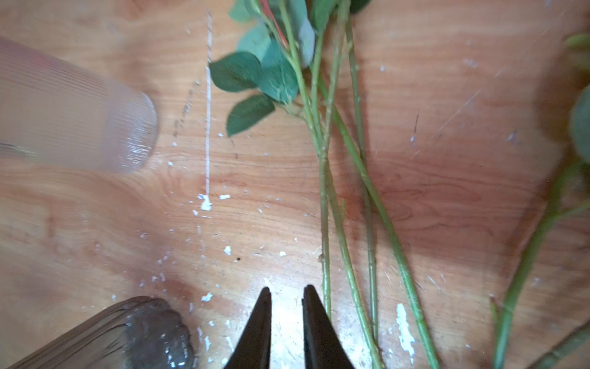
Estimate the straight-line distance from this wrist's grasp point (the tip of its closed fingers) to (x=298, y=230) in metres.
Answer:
0.067

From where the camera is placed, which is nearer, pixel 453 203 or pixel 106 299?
pixel 453 203

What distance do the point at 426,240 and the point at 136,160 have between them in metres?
0.260

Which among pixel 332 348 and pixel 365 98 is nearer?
pixel 332 348

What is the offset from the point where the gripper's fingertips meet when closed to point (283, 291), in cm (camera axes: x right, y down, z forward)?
(-0.2, 3.1, 6.6)

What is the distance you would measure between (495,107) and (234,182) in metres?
0.185

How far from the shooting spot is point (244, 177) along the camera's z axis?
178mm

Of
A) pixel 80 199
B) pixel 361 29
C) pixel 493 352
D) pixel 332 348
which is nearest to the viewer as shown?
pixel 332 348

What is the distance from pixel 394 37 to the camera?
0.472 feet

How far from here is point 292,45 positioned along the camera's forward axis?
5.43 inches

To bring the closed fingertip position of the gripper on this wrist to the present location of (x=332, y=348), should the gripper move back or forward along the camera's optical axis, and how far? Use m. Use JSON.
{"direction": "back", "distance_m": 0.033}

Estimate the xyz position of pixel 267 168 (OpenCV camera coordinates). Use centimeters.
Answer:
(-1.7, -0.8, 17.1)

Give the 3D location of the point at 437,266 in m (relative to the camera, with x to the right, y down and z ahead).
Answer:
(0.093, 0.051, 0.128)

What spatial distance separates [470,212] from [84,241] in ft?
1.226

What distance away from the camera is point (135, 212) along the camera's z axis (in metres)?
0.218

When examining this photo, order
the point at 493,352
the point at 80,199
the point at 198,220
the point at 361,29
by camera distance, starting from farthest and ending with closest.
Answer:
the point at 80,199 > the point at 198,220 > the point at 361,29 > the point at 493,352

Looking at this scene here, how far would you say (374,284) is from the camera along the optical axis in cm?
13.8

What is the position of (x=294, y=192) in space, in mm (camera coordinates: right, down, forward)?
(5, 11, 162)

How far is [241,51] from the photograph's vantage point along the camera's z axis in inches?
6.34

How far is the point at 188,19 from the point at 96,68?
0.482 ft

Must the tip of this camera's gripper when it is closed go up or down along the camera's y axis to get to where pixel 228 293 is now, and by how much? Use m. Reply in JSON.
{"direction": "down", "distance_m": 0.041}

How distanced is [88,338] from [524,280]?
0.278 m

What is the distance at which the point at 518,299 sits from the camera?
11.5cm

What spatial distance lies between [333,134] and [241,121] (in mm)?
68

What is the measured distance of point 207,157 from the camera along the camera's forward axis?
192mm

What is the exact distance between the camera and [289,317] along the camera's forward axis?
157mm

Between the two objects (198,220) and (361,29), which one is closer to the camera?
(361,29)
